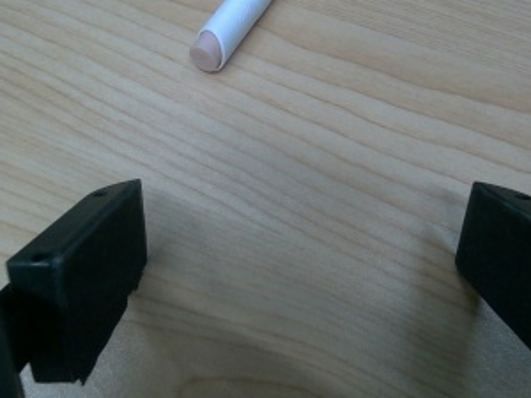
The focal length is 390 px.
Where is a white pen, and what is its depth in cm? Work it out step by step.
Pixel: (230, 22)
Edge pixels: (222, 4), (250, 25)
Size in the image = √((250 − 222)² + (25 − 4)²) = 35 px
Real size ≈ 1.2 cm
Distance = focal length × real size ÷ size in the image = 390 × 1.2 ÷ 35 = 13.4 cm
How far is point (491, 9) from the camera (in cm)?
14.5
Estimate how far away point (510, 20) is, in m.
0.142
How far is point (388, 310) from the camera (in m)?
0.097
